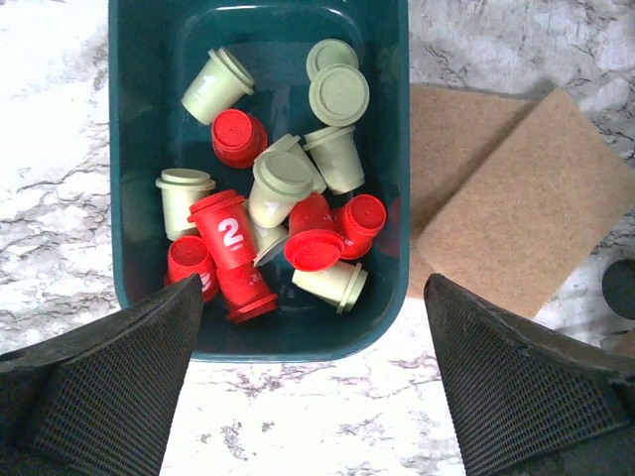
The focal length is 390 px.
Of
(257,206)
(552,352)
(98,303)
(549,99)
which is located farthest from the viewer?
(98,303)

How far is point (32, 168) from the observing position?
27.7cm

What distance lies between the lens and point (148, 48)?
239 mm

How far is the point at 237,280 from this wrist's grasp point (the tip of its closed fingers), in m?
0.11

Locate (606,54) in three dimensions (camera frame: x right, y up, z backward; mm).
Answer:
(207, 134, -278)

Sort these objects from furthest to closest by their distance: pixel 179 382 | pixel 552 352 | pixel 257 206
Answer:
1. pixel 257 206
2. pixel 179 382
3. pixel 552 352

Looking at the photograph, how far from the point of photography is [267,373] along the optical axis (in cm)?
28.4

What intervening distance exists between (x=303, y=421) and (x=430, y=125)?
9.13 inches

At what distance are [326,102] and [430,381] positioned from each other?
208mm

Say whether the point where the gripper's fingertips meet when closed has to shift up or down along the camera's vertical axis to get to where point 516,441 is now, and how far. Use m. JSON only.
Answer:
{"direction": "down", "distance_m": 0.024}

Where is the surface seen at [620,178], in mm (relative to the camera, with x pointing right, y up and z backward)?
(210, 44, -269)

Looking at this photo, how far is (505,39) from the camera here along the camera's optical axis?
0.910 feet

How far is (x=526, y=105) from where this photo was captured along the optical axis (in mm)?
269

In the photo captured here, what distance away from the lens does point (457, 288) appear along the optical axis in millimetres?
125

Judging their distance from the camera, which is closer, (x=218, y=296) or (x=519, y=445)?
(x=519, y=445)

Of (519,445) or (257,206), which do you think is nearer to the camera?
(519,445)

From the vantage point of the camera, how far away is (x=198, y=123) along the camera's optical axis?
27.3 cm

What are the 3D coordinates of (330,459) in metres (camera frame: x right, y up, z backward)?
(0.008, -0.163, -0.287)

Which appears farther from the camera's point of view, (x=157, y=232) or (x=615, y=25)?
(x=615, y=25)

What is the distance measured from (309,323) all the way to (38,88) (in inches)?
10.00

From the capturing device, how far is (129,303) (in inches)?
8.48

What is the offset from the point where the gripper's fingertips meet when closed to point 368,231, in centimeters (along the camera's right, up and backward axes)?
(3.5, 2.3, -8.3)

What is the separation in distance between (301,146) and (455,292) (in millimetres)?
178

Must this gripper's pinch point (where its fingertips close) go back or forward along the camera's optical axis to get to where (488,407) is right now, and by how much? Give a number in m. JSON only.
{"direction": "back", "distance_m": 0.055}

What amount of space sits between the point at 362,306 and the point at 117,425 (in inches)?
7.19

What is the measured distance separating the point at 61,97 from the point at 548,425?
334mm

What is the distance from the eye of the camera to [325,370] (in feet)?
0.93
